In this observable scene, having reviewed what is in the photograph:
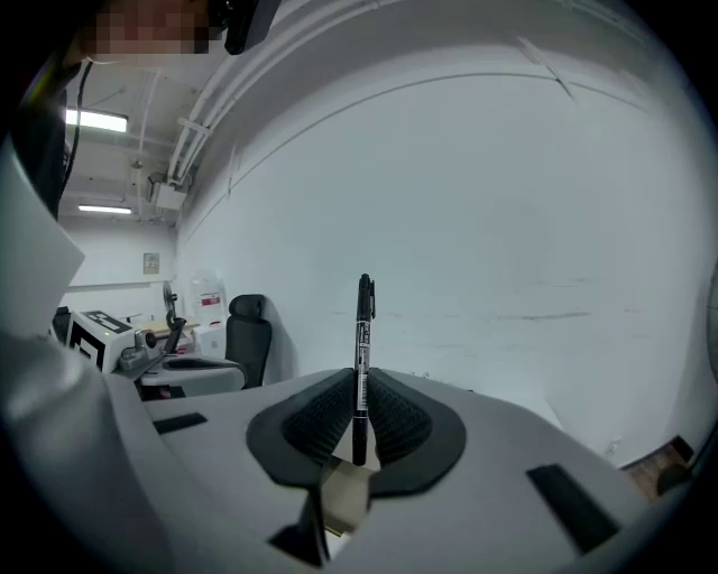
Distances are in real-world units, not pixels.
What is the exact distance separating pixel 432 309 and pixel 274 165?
52.81 inches

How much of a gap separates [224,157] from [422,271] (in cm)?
256.2

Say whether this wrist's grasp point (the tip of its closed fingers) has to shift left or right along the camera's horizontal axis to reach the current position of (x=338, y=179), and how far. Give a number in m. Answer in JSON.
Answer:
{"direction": "left", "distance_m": 0.107}

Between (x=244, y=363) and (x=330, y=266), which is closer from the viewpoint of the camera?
(x=330, y=266)

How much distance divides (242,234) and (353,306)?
1.107 meters

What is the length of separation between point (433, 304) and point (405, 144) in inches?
27.03

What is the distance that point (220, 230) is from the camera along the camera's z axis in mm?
1376

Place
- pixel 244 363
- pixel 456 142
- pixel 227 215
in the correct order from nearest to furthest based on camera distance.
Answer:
1. pixel 456 142
2. pixel 244 363
3. pixel 227 215

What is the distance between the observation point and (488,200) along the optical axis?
475 mm

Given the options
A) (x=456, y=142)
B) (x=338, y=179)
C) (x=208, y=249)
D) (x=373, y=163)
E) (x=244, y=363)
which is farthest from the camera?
(x=208, y=249)

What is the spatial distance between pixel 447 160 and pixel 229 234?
169.8 cm

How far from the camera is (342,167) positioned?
725 millimetres

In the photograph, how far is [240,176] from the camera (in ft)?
3.896

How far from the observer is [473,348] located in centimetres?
51.4

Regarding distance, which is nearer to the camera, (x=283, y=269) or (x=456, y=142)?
(x=456, y=142)

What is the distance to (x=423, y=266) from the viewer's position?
0.594m

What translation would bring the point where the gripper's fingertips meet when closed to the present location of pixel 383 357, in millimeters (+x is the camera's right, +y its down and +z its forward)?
(97, 244, 566)

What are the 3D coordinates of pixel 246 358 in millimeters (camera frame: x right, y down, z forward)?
(-717, 448, 884)

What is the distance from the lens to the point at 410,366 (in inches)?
24.47

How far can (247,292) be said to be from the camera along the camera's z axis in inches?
44.20

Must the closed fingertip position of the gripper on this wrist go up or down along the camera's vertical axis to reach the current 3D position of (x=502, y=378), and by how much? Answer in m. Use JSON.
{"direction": "down", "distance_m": 0.281}

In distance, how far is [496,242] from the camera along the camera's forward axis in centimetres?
47.5

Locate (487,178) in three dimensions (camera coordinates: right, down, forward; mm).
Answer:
(459, -393, 468)

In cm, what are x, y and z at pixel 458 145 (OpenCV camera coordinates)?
(38.4, -56.2, 49.8)

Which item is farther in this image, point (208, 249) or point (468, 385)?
point (208, 249)

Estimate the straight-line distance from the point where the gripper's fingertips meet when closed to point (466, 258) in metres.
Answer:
0.578

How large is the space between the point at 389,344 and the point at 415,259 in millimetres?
353
